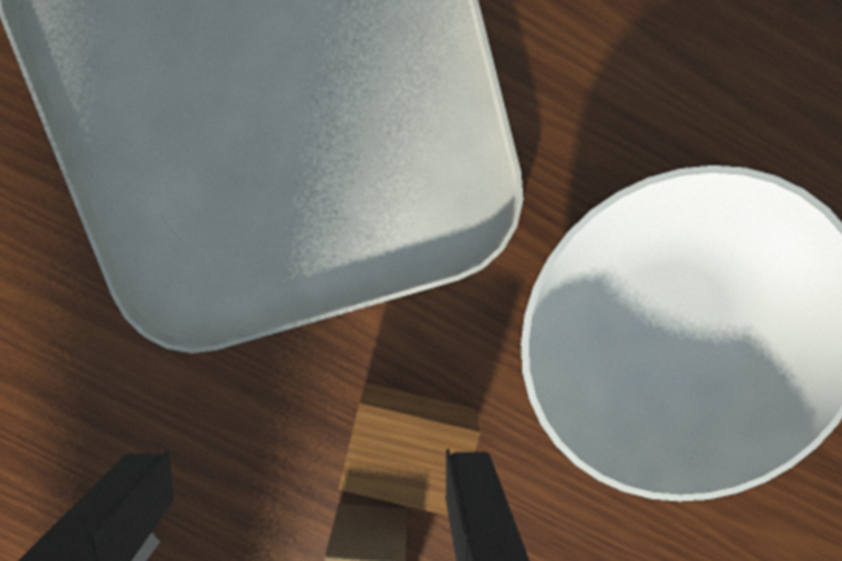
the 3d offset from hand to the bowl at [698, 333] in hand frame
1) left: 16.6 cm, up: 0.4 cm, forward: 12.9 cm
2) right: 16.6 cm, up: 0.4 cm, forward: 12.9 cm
2
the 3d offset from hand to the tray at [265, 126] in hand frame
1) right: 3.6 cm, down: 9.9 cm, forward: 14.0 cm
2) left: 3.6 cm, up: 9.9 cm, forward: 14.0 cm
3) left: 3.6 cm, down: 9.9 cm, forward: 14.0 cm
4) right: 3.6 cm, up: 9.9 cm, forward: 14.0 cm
2
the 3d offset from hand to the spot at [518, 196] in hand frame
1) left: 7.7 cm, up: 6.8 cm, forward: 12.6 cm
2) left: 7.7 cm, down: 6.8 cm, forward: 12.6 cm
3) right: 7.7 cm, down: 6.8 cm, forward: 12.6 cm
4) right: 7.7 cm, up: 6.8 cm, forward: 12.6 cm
4
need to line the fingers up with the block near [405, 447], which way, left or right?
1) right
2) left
1
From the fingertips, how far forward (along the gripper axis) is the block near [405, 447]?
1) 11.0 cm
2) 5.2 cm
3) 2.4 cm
1
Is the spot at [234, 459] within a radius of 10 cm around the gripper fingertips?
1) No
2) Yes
1
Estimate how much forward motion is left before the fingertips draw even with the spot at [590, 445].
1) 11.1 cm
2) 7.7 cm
1
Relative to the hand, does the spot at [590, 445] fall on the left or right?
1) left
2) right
2
